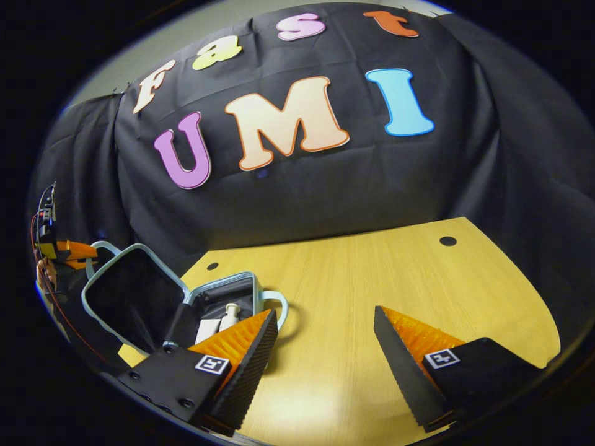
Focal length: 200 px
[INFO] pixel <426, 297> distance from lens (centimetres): 33.6
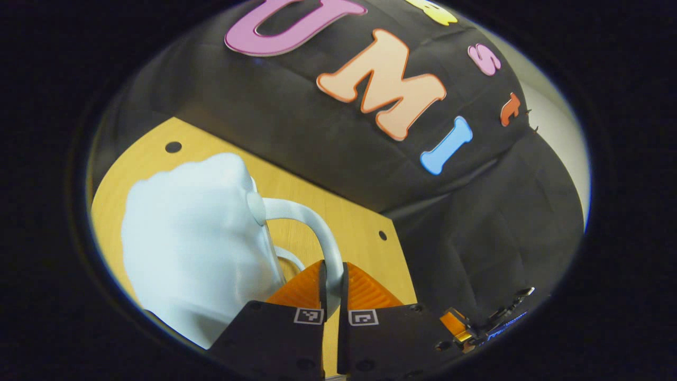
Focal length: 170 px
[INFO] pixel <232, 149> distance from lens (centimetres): 44.4
